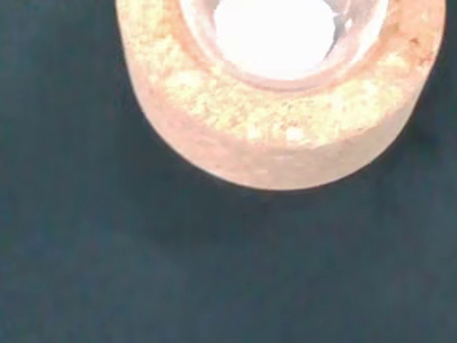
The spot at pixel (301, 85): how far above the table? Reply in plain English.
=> Relative to the table, the height of the spot at pixel (301, 85) is 2.8 cm.
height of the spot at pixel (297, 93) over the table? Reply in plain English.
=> Measured up from the table, the spot at pixel (297, 93) is at 2.8 cm.
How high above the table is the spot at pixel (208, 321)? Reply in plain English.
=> Measured up from the table, the spot at pixel (208, 321) is at 0.0 cm.
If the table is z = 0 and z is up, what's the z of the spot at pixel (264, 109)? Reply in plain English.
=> The spot at pixel (264, 109) is 2.7 cm above the table.
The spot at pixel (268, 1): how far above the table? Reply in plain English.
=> Measured up from the table, the spot at pixel (268, 1) is at 3.8 cm.
